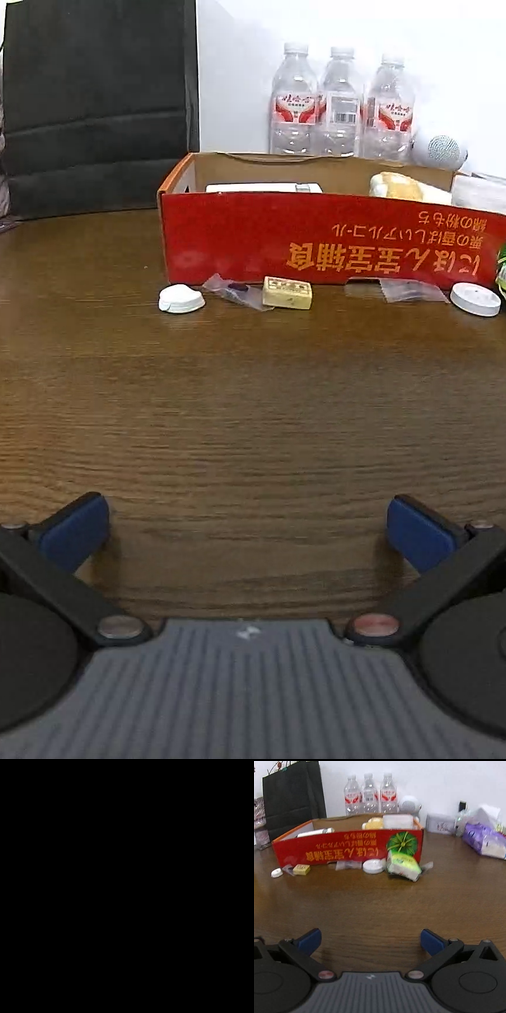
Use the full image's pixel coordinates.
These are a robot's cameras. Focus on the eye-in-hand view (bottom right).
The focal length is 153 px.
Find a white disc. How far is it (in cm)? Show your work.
Location: (374, 866)
Endpoints: (362, 866), (383, 866)
Apparent size = 383 - 362 = 21 px
Physical size ≈ 3.7 cm
Distance = focal length × physical size / apparent size = 153 × 3.7 / 21 = 27.0 cm
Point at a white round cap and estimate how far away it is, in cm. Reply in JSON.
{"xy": [277, 872], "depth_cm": 28.8}
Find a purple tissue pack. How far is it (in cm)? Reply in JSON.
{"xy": [484, 840], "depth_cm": 30.4}
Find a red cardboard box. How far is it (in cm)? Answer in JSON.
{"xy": [338, 851], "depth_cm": 28.8}
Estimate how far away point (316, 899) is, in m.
0.22
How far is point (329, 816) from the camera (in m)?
0.58
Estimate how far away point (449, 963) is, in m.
0.07
